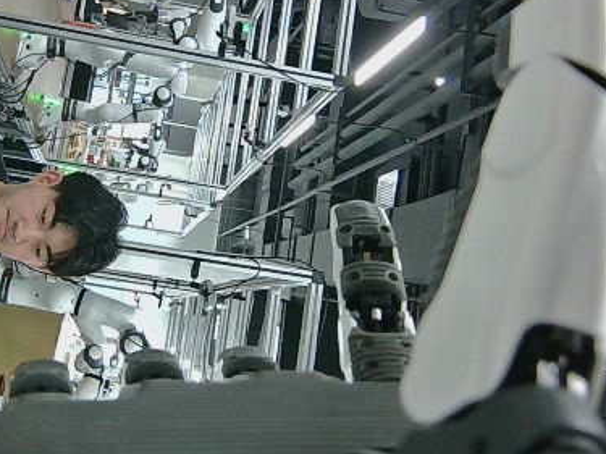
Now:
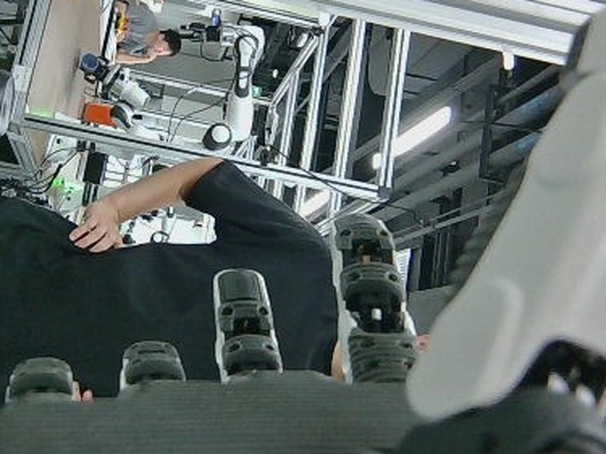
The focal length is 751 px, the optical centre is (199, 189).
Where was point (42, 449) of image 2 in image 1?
on the gripper
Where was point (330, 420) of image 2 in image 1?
on the gripper
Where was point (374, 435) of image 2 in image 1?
on the gripper
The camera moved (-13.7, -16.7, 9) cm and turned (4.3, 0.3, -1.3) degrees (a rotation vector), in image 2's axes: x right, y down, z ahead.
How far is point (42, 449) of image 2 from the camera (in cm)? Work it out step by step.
Match in image 1: it moves with the camera, so can't triangulate
Estimated depth ≈ 10.7 cm
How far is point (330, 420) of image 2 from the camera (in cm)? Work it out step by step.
Match in image 1: it moves with the camera, so can't triangulate
Estimated depth ≈ 11.7 cm
